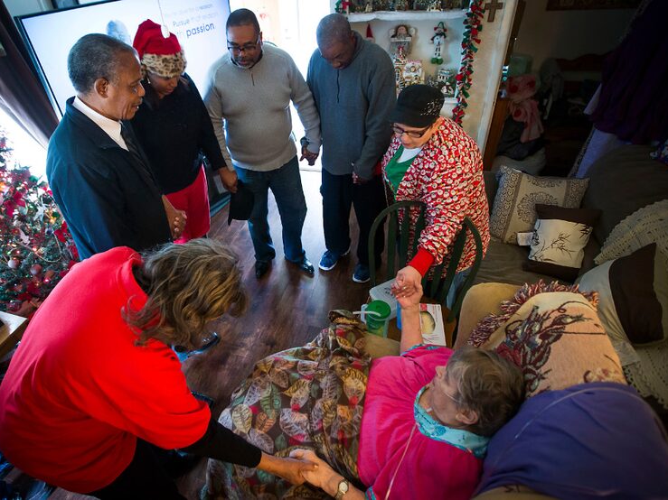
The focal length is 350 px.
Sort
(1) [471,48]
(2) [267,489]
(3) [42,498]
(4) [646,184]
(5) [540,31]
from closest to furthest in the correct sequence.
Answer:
(2) [267,489] < (3) [42,498] < (4) [646,184] < (1) [471,48] < (5) [540,31]

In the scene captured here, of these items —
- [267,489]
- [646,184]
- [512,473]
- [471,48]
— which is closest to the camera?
[512,473]

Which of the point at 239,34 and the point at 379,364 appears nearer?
the point at 379,364

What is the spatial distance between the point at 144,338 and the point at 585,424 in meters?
0.92

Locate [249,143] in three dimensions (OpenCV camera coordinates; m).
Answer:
(-0.52, -0.65, 2.14)

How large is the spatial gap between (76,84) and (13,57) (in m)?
1.13

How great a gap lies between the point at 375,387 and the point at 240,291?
57cm

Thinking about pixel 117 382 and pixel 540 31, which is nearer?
pixel 117 382

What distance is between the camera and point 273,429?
114 cm

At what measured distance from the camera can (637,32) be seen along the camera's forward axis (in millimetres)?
2379

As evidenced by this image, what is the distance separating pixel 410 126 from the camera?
1336mm

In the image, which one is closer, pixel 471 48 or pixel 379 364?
pixel 379 364

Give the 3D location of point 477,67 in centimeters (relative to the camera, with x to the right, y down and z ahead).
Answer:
(111, -142, 281)

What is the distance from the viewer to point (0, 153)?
1.85 m

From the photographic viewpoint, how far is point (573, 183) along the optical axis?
7.49ft

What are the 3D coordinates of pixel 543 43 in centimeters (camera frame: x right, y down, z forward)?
(246, -244, 429)

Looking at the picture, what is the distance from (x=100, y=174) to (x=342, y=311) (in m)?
1.07

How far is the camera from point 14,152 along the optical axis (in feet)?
6.41

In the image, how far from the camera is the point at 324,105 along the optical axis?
210 centimetres

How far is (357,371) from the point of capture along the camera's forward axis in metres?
1.21

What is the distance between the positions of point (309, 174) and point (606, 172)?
269cm

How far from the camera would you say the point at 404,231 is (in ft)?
5.32

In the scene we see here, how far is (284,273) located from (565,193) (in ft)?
6.37
